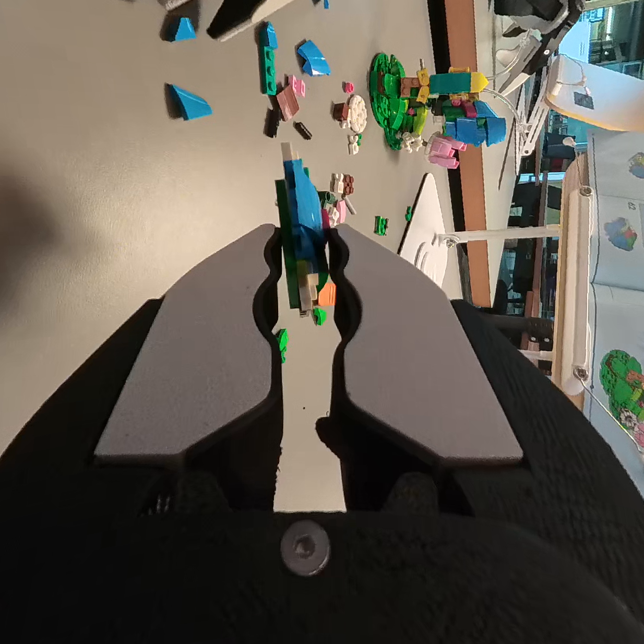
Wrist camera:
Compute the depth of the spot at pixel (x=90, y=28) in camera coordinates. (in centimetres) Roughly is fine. 13
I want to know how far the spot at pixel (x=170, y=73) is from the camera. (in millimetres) 160
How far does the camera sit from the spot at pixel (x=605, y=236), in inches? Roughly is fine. 17
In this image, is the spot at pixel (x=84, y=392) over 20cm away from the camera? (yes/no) No.
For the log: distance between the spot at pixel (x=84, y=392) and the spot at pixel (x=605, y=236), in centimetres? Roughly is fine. 48
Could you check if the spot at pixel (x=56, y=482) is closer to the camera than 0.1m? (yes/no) Yes.
